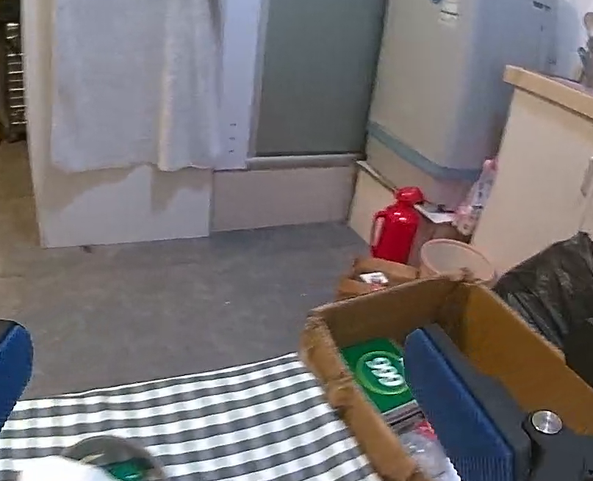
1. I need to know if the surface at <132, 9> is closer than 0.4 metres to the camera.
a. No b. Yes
a.
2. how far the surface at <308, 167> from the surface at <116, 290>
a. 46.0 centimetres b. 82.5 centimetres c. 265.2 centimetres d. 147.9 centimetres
b.
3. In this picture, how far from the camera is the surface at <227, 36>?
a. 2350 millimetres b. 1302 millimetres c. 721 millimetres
b.
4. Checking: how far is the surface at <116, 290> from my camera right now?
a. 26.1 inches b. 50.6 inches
b.
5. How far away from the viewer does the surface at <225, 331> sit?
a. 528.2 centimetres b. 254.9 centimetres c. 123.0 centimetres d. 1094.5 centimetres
c.
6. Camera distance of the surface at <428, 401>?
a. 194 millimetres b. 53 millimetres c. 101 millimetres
c.
